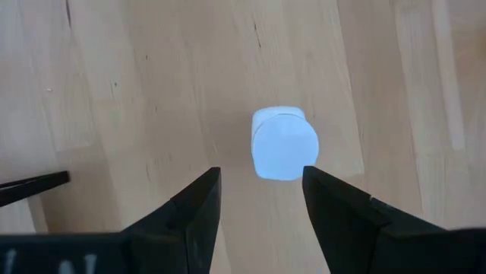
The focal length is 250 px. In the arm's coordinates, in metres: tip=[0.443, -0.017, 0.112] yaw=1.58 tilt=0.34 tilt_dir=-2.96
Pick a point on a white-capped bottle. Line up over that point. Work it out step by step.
White-capped bottle: pixel (283, 143)
Going straight down, the gripper lands at: (264, 166)
Offset right in the picture ≈ 0.010 m
Offset up in the picture ≈ 0.014 m
Picture right, in the arm's axes = (cos(yaw), sin(yaw)) = (cos(1.58), sin(1.58)) = (-0.009, 1.000)
Picture up, in the arm's axes = (-sin(yaw), cos(yaw)) = (-1.000, -0.009)
Move = offset right · picture right + offset up · picture up = 0.010 · (-0.009, 1.000) + 0.014 · (-1.000, -0.009) = (-0.014, 0.010) m
Goal = tip + move = (0.443, -0.017) + (-0.014, 0.010) = (0.429, -0.007) m
Length of the move = √((-0.014)² + 0.010²) = 0.017 m
Lined up before the move (within 0.02 m)? 0.017 < 0.02, so yes
